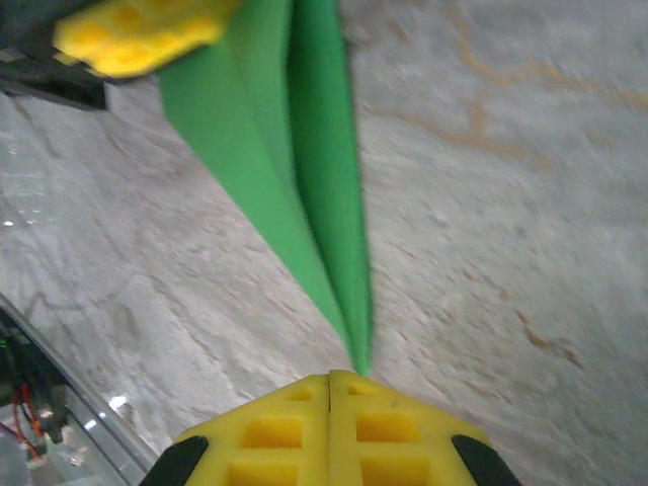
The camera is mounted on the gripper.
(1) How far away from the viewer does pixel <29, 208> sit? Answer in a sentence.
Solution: From the look of it, pixel <29, 208> is 12.7 inches from the camera.
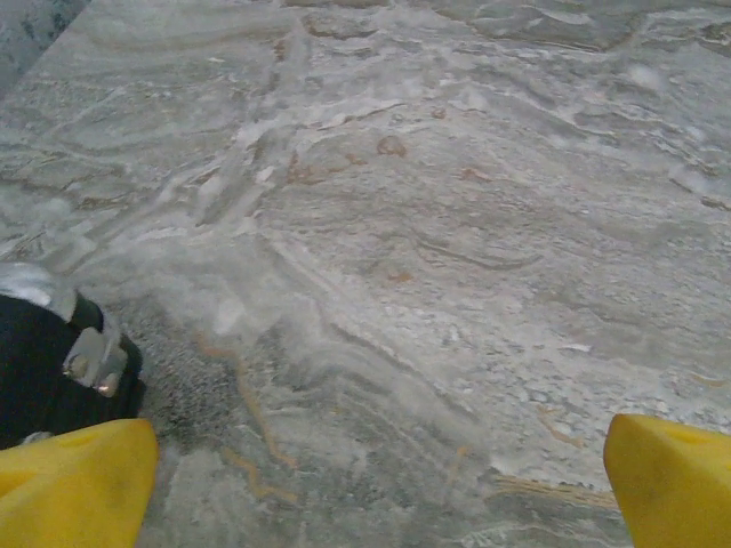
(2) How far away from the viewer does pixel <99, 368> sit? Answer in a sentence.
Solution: From the look of it, pixel <99, 368> is 4.8 inches from the camera.
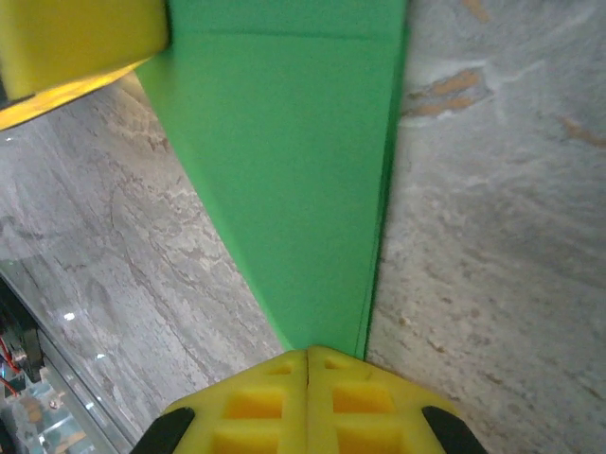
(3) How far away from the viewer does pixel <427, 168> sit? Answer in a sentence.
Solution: From the look of it, pixel <427, 168> is 2.5 inches from the camera.
